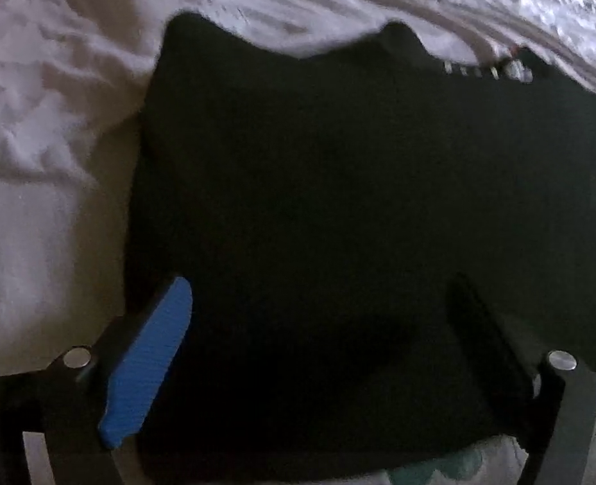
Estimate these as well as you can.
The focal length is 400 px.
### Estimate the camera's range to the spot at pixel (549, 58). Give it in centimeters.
Around 31.2 centimeters

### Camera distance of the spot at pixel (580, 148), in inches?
Around 8.1 inches

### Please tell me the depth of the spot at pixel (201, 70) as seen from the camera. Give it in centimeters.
Around 17.6 centimeters

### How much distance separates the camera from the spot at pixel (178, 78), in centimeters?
Around 17.4 centimeters

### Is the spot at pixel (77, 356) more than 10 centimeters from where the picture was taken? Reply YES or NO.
NO

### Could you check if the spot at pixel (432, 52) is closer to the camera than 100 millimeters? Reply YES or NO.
NO

